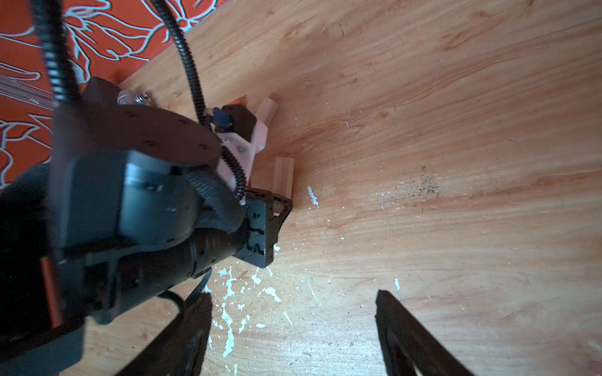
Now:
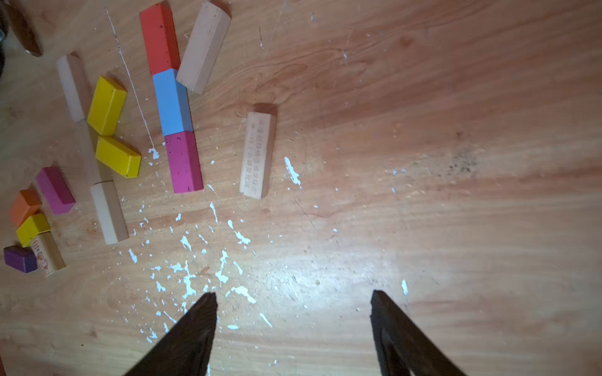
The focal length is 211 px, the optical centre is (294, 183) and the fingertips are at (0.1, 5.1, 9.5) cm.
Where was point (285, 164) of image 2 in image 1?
[307, 191]
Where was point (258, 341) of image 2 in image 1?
[280, 339]
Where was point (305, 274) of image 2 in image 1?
[320, 275]
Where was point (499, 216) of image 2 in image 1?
[460, 224]
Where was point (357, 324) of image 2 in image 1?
[362, 319]
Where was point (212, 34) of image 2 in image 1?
[267, 113]
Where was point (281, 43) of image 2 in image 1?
[308, 117]
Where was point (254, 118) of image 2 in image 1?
[279, 160]
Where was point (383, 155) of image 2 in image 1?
[374, 183]
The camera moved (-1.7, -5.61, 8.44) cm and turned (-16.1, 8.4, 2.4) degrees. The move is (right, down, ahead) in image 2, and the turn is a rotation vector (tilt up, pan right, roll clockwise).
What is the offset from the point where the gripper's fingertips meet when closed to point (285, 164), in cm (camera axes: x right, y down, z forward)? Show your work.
Match in image 1: (307, 191)
Lens distortion: small, but non-square pixels can throw off triangulation
Depth by eye ≈ 20.8 cm
Right of the camera ≈ -0.9 cm
Down from the camera ≈ -1.7 cm
Offset = (right, down, depth) - fingertips = (-0.9, -1.7, 20.8) - (0.1, 5.1, 9.5) = (-1.0, -6.8, 11.3) cm
Between the fingers? no
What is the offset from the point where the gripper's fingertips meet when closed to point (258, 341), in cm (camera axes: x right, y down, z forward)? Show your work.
Match in image 1: (280, 339)
Lens distortion: small
Without the rotation = (280, 339) rotated by (16.1, -8.4, -2.4) degrees = (257, 264)
Shift in y = 264 - 341 = -77 px
Pixels from centre = 264 - 183 = 81 px
Depth = (focal length · move down - pixels from centre · move ahead) / shift = (211 · (-5.61) - 81 · 8.44) / (-77) = (-1183.71 - 683.64) / (-77) = -1867.35 / (-77) = 24.3 cm
Right of the camera ≈ -4.1 cm
Down from the camera ≈ 17.0 cm
Offset = (right, down, depth) - fingertips = (-4.1, 17.0, 24.3) - (0.1, 5.1, 9.5) = (-4.2, 11.9, 14.8) cm
Between the fingers? no
